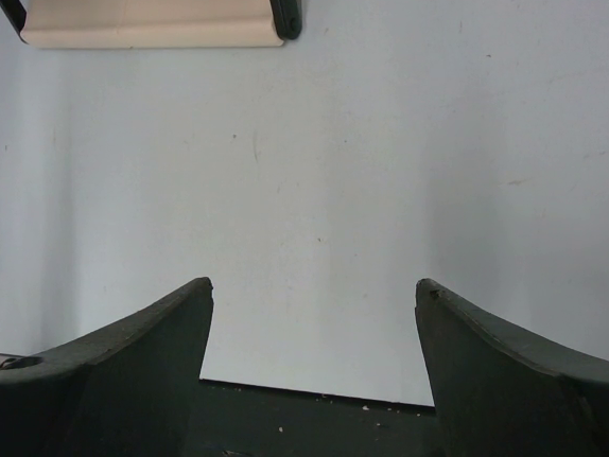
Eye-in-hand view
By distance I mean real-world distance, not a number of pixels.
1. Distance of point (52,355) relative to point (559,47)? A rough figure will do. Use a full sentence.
The vector from point (559,47) to point (52,355) has a length of 13in.
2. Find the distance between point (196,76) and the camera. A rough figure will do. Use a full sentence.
Point (196,76) has a depth from the camera of 18in.
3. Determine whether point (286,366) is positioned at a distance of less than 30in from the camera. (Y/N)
Y
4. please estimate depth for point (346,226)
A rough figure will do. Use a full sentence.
The z-distance from the camera to point (346,226) is 14in.
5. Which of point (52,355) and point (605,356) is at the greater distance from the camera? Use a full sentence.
Between point (605,356) and point (52,355), the one that lies farther from the camera is point (605,356).
